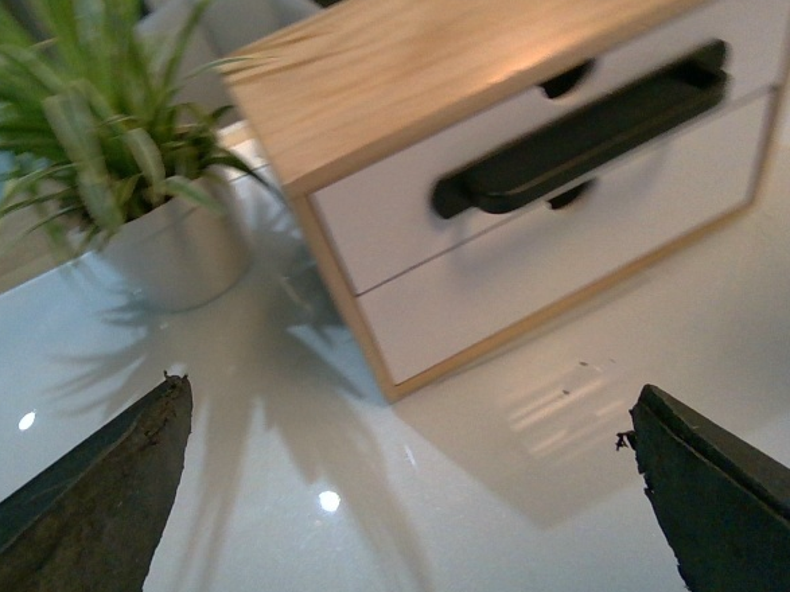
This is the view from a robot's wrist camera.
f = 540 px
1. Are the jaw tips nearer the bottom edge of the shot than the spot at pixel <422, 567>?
no
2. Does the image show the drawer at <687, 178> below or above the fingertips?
above
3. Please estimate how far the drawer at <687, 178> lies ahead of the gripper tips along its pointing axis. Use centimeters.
30.4 cm
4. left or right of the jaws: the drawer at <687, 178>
right
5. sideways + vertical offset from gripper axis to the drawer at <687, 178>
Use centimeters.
23.5 cm right, then 5.9 cm down
